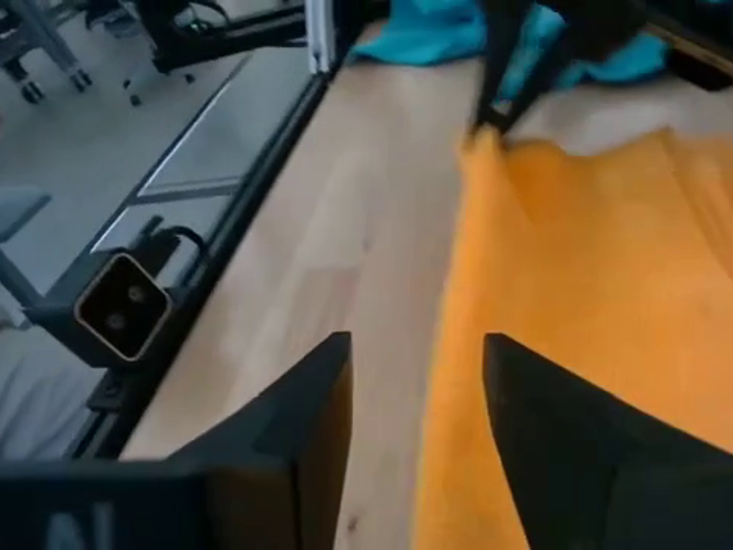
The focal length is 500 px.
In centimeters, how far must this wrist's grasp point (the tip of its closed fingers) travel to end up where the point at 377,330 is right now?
12.1

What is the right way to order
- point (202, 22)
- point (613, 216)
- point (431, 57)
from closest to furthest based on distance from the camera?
point (613, 216) → point (431, 57) → point (202, 22)

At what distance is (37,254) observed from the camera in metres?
1.608

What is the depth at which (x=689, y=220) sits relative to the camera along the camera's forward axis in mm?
215

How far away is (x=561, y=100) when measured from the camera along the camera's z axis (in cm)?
31.5

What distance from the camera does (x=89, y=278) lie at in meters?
0.229

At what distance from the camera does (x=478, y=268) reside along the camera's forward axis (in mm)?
197

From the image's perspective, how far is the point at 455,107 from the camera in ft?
1.137

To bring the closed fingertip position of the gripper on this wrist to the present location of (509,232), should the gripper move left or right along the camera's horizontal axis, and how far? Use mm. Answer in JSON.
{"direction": "right", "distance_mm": 51}

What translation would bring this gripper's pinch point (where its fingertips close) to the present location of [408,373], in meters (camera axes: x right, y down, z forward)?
(0.005, 0.023, 0.100)

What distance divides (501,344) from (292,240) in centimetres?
21.4

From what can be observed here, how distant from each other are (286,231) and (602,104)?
207mm

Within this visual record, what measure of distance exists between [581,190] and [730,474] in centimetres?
22.8

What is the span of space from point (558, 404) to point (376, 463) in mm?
125

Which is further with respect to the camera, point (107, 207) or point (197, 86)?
point (197, 86)

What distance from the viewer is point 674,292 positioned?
0.194 metres

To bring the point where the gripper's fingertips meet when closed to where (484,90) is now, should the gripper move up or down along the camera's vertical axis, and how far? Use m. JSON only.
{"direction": "up", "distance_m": 0.101}

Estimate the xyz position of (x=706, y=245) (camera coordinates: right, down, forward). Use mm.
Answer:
(143, -12, 204)

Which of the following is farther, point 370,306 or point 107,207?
point 107,207

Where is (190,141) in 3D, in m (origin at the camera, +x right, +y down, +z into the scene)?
(-0.687, -0.521, 1.946)

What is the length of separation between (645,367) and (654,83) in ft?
0.674

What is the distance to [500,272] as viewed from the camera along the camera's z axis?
20.6 centimetres

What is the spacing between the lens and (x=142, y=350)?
248 mm

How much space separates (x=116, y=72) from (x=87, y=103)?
33.4cm

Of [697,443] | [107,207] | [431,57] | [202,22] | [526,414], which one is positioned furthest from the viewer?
[107,207]

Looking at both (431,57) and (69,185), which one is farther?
(69,185)

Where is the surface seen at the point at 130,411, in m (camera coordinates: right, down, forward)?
(-0.114, 0.066, 0.241)
